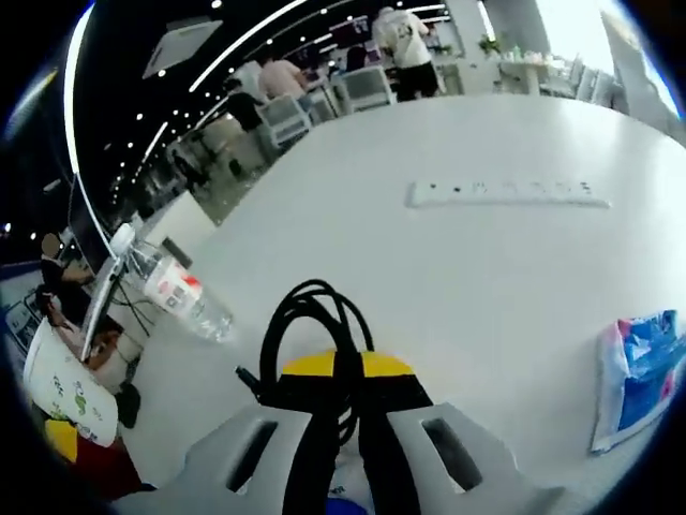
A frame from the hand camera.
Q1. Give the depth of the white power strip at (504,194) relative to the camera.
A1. Somewhere near 218 millimetres.

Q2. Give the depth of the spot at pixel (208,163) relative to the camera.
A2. Somewhere near 4084 millimetres.

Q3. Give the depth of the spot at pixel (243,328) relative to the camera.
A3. Somewhere near 236 millimetres.

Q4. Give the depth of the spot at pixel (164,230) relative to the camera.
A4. Somewhere near 1273 millimetres.

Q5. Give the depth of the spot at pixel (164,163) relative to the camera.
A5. Somewhere near 3463 millimetres.

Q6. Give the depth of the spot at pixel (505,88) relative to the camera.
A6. Somewhere near 2357 millimetres.

